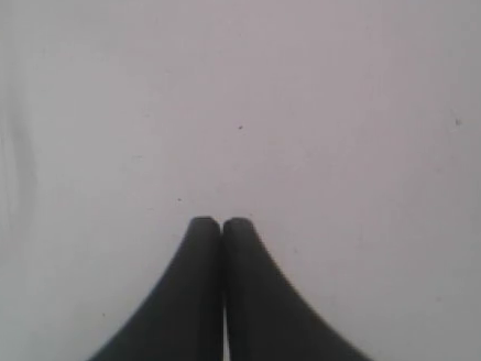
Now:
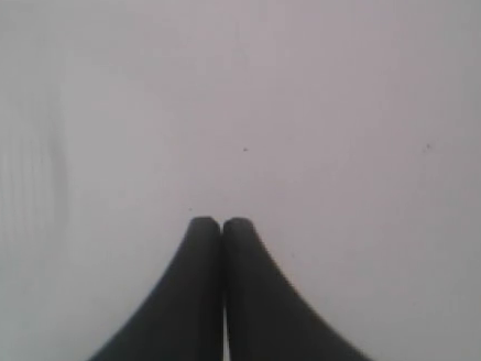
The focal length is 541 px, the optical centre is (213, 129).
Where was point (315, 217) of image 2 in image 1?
[322, 212]
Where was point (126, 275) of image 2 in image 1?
[103, 275]
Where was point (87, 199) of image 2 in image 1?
[57, 188]
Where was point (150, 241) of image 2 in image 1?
[130, 237]
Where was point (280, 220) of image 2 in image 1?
[281, 215]
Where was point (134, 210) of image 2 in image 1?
[112, 202]
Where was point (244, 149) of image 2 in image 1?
[241, 132]
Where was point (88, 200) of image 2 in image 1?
[58, 190]
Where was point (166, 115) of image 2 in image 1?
[149, 90]
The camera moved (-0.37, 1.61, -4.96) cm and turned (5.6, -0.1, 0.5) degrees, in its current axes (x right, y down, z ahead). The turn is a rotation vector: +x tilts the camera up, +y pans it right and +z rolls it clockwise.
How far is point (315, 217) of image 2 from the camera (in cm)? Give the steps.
In image 1: (322, 212)
Lens distortion: small
Corrected for the turn = (322, 212) rotated by (-5.6, 0.1, -0.5) degrees = (326, 266)
Parallax in y = 266 − 217 = 49 px
Pixels from centre = 266 − 129 = 137 px
Depth = (focal length × move down − pixels from centre × move ahead) / parallax = (541 × 1.61 − 137 × (-4.96)) / 49 = (871.01 − (-679.52)) / 49 = 1550.53 / 49 = 31.6 cm
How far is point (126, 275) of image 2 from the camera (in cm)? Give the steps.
In image 1: (103, 275)
Lens distortion: small
Corrected for the turn = (103, 275) rotated by (-5.6, 0.1, -0.5) degrees = (102, 334)
Parallax in y = 334 − 275 = 59 px
Pixels from centre = 334 − 129 = 205 px
Depth = (focal length × move down − pixels from centre × move ahead) / parallax = (541 × 1.61 − 205 × (-4.96)) / 59 = (871.01 − (-1016.8)) / 59 = 1887.81 / 59 = 32.0 cm
